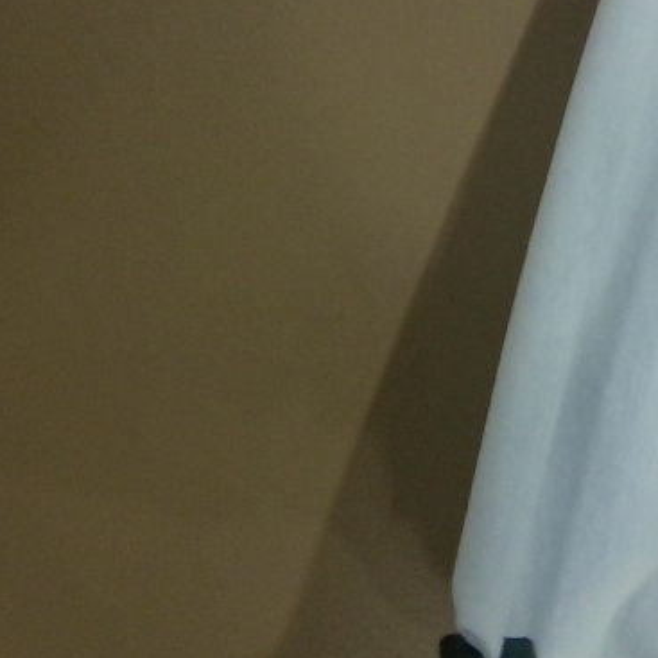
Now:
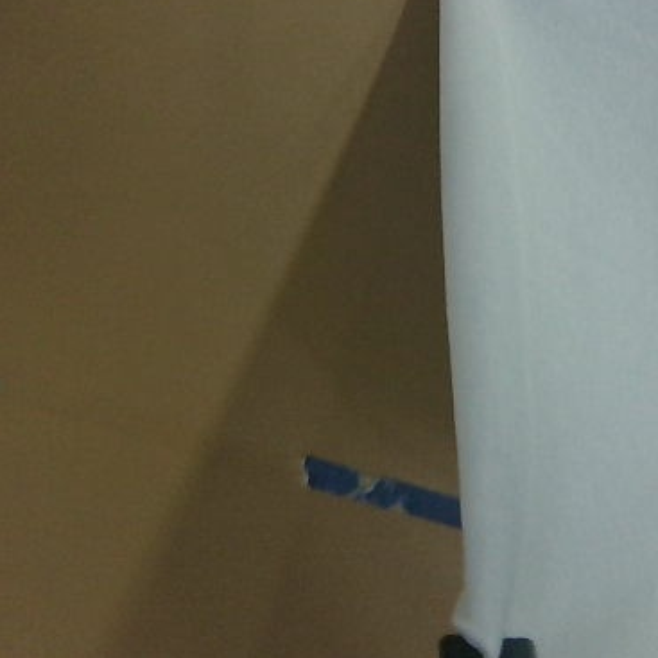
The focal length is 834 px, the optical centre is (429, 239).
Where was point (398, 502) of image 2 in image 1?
out of view
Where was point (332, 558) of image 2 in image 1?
out of view
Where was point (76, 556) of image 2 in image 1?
out of view
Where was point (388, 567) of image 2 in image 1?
out of view
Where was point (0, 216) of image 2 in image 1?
out of view
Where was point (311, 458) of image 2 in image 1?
out of view
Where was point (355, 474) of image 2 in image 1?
out of view
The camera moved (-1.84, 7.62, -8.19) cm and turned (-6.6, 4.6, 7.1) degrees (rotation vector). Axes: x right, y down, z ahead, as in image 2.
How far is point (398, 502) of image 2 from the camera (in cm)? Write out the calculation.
In image 1: out of view, so can't triangulate
Estimated depth: about 27.9 cm
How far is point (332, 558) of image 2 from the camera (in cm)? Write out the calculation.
In image 1: out of view, so can't triangulate
Estimated depth: about 27.7 cm
